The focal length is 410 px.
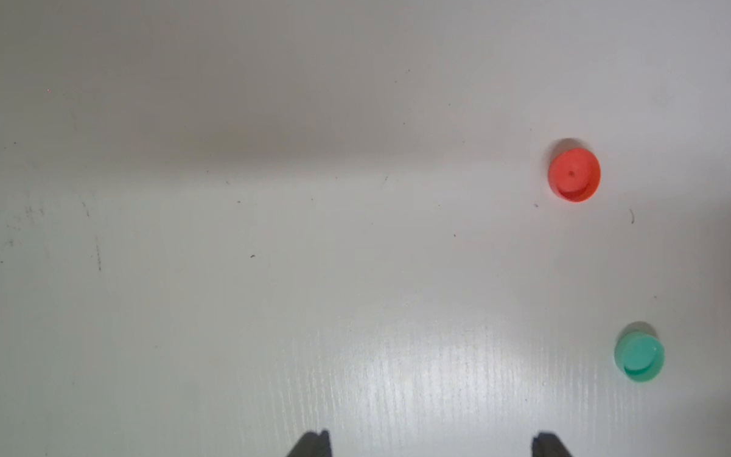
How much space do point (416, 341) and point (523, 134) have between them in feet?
0.384

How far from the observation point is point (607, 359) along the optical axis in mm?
216

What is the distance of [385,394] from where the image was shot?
222 mm

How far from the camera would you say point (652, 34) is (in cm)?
19.2

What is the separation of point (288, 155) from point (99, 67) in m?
0.089

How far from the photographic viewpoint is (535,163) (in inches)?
7.99

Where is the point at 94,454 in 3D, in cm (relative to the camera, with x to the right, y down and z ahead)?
(-13.2, 10.5, 22.9)

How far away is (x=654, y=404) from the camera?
21.9 centimetres

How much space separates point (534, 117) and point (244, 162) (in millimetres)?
147

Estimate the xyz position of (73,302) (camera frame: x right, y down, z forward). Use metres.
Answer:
(-0.135, 0.033, 0.219)

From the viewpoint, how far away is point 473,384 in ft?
0.721

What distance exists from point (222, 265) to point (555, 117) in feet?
0.601

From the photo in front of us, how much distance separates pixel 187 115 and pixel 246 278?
0.077 metres

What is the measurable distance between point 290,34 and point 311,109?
0.109 ft

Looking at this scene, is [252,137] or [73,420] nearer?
[252,137]

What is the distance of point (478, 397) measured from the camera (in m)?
0.221

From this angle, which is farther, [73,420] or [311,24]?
[73,420]

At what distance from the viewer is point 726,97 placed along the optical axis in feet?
0.639

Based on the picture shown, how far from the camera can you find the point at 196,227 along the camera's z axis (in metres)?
0.213

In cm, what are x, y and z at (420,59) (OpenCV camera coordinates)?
(2.8, -7.8, 19.8)
